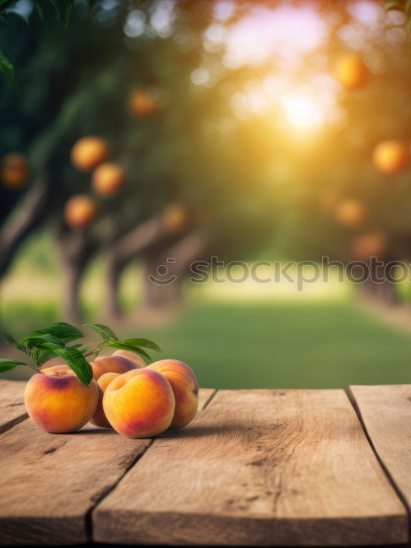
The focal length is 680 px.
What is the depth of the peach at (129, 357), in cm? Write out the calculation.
Opposite edges: (114, 351), (146, 364)
True size ≈ 12.4 cm
Size in pixels = √((146 - 114)² + (364 - 351)²) = 35 px
Depth = focal length · true size / size in pixels = 680 · 12.4 / 35 = 240.9 cm
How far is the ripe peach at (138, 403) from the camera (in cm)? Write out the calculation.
Opposite edges: (102, 403), (175, 403)
True size ≈ 21.3 cm
Size in pixels = 175 - 102 = 73 px
Depth = focal length · true size / size in pixels = 680 · 21.3 / 73 = 198.4 cm
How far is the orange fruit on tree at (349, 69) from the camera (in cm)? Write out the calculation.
Opposite edges: (351, 53), (351, 89)
True size ≈ 30.3 cm
Size in pixels = 89 - 53 = 36 px
Depth = focal length · true size / size in pixels = 680 · 30.3 / 36 = 572.3 cm
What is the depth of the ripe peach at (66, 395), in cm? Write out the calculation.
Opposite edges: (23, 399), (99, 399)
True size ≈ 22.6 cm
Size in pixels = 99 - 23 = 76 px
Depth = focal length · true size / size in pixels = 680 · 22.6 / 76 = 202.2 cm
